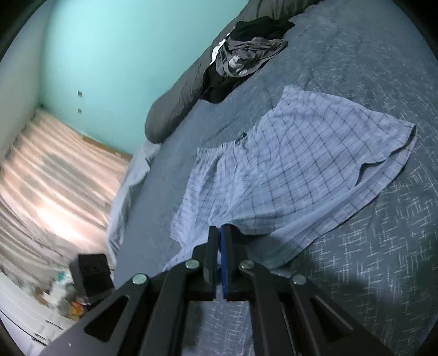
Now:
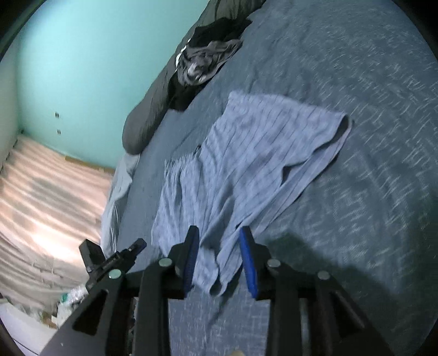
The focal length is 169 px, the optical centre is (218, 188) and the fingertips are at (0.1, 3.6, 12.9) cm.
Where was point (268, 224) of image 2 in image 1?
[341, 222]
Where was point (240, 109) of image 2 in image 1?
[298, 104]
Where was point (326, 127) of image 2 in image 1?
[396, 134]
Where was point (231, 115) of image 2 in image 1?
[287, 108]
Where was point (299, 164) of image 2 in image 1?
[377, 164]
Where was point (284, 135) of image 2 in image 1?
[354, 134]
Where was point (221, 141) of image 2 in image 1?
[275, 131]
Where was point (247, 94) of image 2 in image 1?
[305, 91]
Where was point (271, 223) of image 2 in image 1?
[345, 222]
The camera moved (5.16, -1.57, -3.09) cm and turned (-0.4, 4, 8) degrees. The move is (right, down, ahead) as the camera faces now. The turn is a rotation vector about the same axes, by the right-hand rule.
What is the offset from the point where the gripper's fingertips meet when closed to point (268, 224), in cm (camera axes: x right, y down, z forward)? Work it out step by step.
Match in image 1: (341, 222)
Lens distortion: too large to triangulate
Estimated depth ≈ 14.7 cm
Right of the camera ≈ 4.5 cm
Down from the camera ≈ 3.3 cm
From the fingertips = (right, down, depth) - fingertips = (4.5, 3.3, 14.7) - (0.1, 3.6, 12.9) = (4.4, -0.3, 1.8) cm
Between the fingers? no
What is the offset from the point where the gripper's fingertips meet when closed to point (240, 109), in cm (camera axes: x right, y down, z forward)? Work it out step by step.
Match in image 1: (298, 104)
Lens distortion: too large to triangulate
Estimated depth ≈ 24.3 cm
Right of the camera ≈ 3.4 cm
Down from the camera ≈ -12.3 cm
From the fingertips = (right, down, depth) - fingertips = (3.4, -12.3, 24.3) - (0.1, 3.6, 12.9) = (3.3, -15.9, 11.4) cm
Between the fingers? no
